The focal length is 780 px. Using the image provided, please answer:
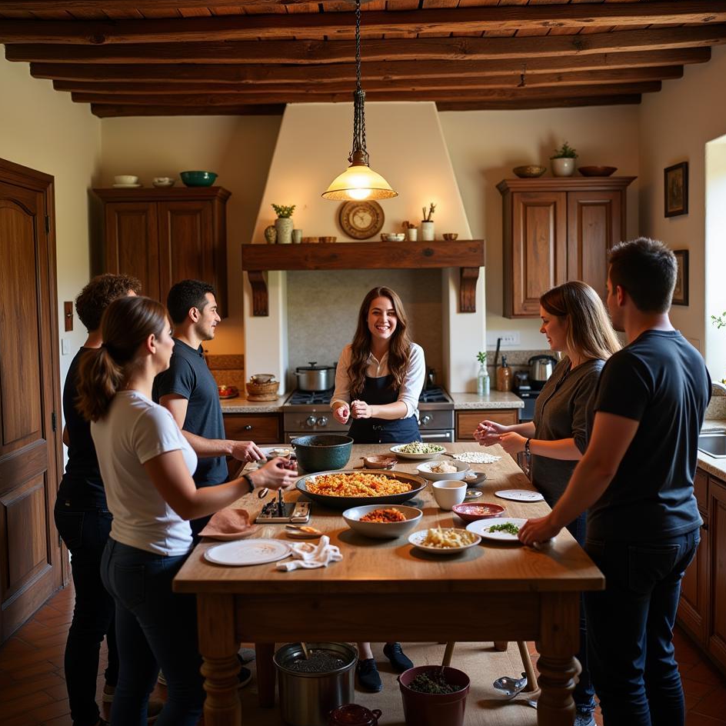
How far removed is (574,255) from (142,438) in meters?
4.17

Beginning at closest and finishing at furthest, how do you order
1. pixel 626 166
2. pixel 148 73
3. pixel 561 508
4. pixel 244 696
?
pixel 561 508
pixel 244 696
pixel 148 73
pixel 626 166

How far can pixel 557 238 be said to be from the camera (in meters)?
5.49

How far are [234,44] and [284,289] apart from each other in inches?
77.2

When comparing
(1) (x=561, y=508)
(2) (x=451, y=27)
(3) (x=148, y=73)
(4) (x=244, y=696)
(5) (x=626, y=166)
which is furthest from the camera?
(5) (x=626, y=166)

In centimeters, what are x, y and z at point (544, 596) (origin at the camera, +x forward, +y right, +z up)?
(202, 47, -60)

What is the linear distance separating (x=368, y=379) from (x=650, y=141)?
3086mm

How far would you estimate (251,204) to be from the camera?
5.89m

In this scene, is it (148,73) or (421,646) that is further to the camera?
(148,73)

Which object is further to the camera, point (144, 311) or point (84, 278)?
point (84, 278)

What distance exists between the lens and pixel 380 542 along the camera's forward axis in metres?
2.28

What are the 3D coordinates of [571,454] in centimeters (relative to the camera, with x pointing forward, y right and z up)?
(271, 72, -32)

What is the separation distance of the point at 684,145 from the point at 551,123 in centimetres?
114

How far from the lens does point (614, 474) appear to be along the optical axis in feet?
6.93

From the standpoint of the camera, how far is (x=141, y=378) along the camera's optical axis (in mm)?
2141

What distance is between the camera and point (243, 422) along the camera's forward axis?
5.28m

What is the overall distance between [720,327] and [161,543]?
365cm

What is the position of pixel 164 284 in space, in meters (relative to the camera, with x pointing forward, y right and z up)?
(5.52, -1.40, 0.56)

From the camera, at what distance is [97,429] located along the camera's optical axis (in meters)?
2.14

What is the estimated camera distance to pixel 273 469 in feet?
7.39

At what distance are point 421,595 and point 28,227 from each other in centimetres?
329

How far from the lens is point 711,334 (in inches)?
181
